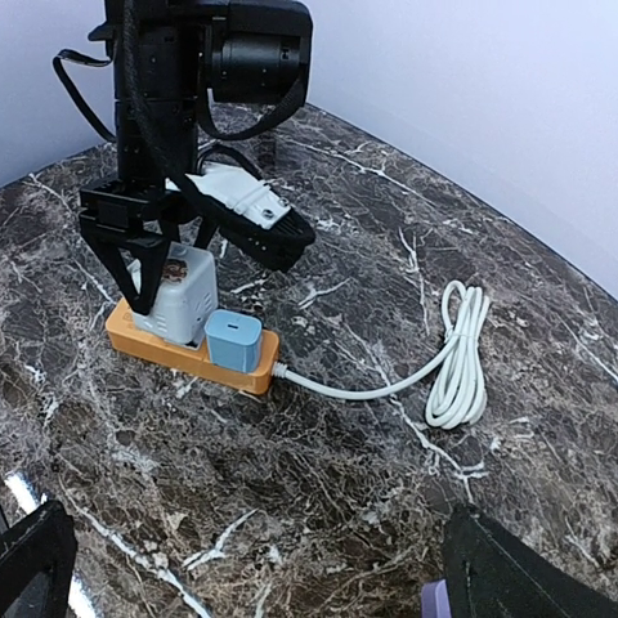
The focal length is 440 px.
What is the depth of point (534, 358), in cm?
40.8
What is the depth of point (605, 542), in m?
0.275
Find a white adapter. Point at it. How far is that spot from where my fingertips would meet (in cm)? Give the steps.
Where the fingertips would meet: at (260, 534), depth ≈ 9.4 cm
White adapter: at (187, 292), depth ≈ 31.9 cm
Ahead = object depth - fingertip depth = 31.9 - 9.4 = 22.5 cm
Right of the fingertips ≈ -5.3 cm
Down from the fingertips ≈ -6.5 cm
Straight-line distance = √(ahead² + right² + down²) = √(22.5² + (-5.3)² + (-6.5)²) = 24.0 cm
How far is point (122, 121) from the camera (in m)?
0.256
